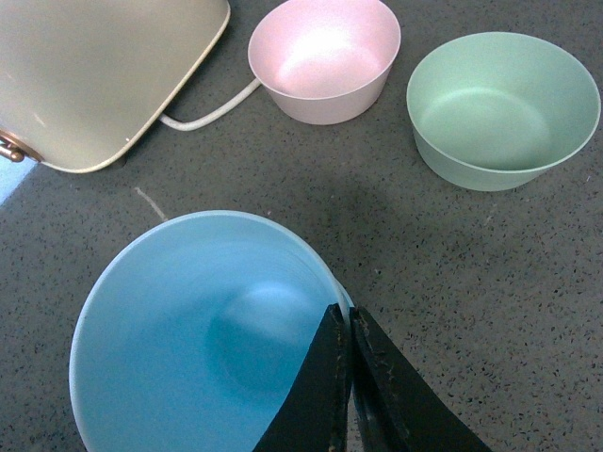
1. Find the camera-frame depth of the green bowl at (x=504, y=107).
Maybe 283 mm.
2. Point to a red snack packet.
The camera can't see the red snack packet from here.
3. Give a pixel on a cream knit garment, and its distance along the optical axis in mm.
This image doesn't seem to have a cream knit garment in it.
